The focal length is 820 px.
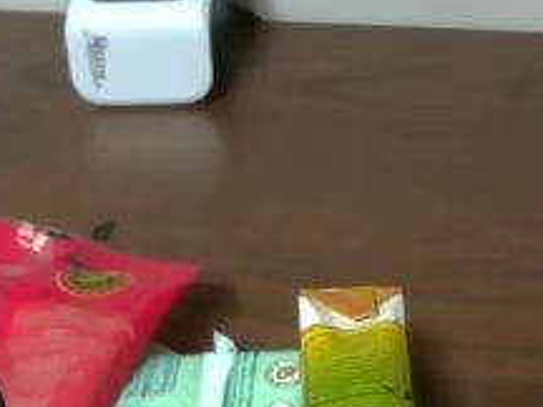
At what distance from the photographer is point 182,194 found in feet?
1.46

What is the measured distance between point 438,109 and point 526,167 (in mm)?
82

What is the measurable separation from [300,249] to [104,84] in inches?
7.87

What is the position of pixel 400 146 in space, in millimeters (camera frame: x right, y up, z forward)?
(75, 33, 466)

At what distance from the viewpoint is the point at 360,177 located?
0.45 metres

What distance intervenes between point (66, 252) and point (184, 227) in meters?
0.08

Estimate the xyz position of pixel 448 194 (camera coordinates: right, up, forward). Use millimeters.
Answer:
(94, 5, 423)

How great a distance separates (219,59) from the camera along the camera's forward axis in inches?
21.30

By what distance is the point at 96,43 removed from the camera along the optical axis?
51.3cm

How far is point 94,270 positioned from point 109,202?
112 millimetres

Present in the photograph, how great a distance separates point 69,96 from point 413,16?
25.2cm

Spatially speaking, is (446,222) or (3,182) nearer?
(446,222)

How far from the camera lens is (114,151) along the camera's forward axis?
0.49 m

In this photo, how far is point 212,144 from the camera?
488 mm

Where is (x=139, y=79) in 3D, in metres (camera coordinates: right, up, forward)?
(-0.080, 0.078, 0.522)

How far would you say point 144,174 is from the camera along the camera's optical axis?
1.527 feet

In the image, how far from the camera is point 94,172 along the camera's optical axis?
0.47 metres

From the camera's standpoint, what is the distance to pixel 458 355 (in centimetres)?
32.9

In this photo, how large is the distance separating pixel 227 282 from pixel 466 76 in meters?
0.24
